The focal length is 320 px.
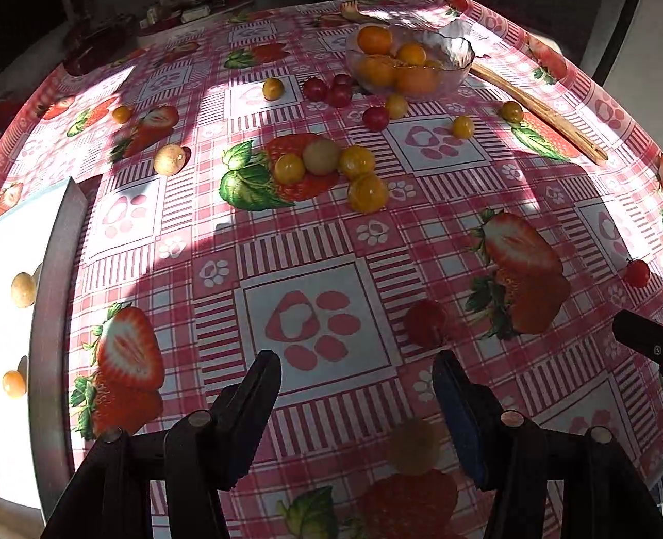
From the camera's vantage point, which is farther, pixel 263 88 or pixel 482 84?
pixel 482 84

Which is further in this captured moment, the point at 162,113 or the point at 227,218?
the point at 162,113

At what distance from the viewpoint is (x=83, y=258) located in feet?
0.634

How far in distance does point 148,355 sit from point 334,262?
0.121 meters

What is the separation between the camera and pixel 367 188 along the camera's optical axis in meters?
0.179

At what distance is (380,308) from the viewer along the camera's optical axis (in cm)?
16.4

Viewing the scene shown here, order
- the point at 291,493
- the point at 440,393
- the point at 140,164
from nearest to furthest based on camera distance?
the point at 440,393
the point at 291,493
the point at 140,164

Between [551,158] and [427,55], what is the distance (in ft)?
0.558

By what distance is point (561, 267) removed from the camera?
0.170 metres

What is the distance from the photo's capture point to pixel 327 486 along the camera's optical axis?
12.1 cm

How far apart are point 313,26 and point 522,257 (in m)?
0.458

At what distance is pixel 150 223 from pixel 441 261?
199 millimetres

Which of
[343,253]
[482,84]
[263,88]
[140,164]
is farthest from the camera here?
[482,84]

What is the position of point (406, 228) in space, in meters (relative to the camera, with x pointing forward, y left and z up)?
(0.188, -0.045, 0.025)

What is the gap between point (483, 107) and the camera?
260mm

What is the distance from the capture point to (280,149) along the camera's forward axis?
9.08 inches

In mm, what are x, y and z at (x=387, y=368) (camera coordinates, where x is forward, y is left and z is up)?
(149, -27, -48)

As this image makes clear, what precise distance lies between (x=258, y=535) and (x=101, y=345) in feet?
0.466

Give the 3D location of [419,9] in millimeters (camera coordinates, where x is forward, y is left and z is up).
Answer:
(437, -154, 497)

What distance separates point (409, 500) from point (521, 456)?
89 mm

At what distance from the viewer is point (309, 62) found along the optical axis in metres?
0.313

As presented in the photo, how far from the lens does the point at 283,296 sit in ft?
0.556

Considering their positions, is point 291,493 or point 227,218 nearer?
point 291,493
